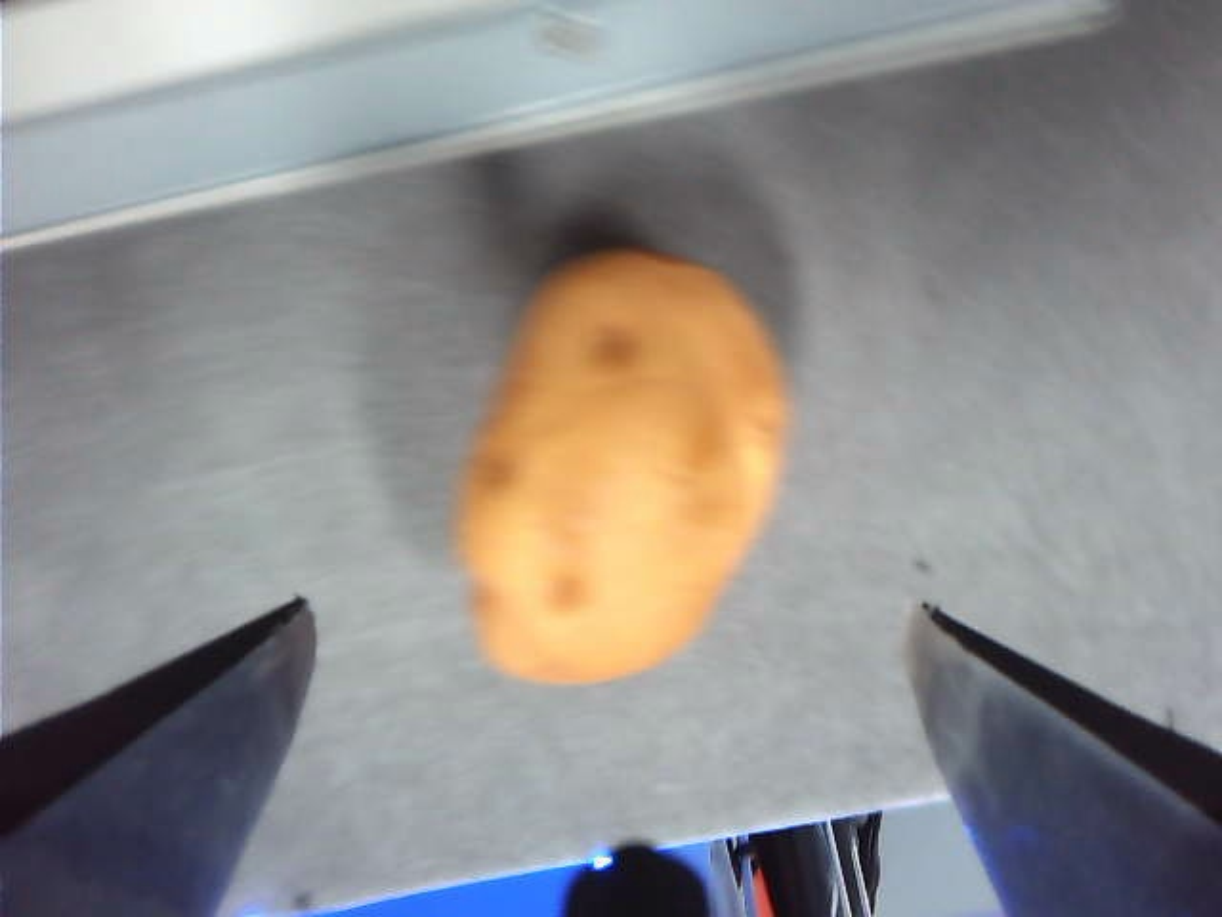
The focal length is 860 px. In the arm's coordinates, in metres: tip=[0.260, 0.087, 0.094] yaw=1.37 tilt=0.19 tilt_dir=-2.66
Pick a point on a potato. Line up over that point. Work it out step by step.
Potato: at (623, 463)
Going straight down, the gripper lands at: (651, 532)
Offset right in the image ≈ -0.005 m
Offset up in the image ≈ 0.014 m
Image right, in the arm's axes = (cos(yaw), sin(yaw)) = (cos(1.37), sin(1.37)) = (0.199, 0.980)
Image up, in the arm's axes = (-sin(yaw), cos(yaw)) = (-0.980, 0.199)
Move = offset right × image right + offset up × image up = -0.005 × (0.199, 0.980) + 0.014 × (-0.980, 0.199) = (-0.015, -0.002) m
New position = tip + move = (0.260, 0.087) + (-0.015, -0.002) = (0.245, 0.085) m
Length of the move = √((-0.015)² + (-0.002)²) = 0.015 m
Already lined up (within 0.02 m)? 0.015 < 0.02, so yes
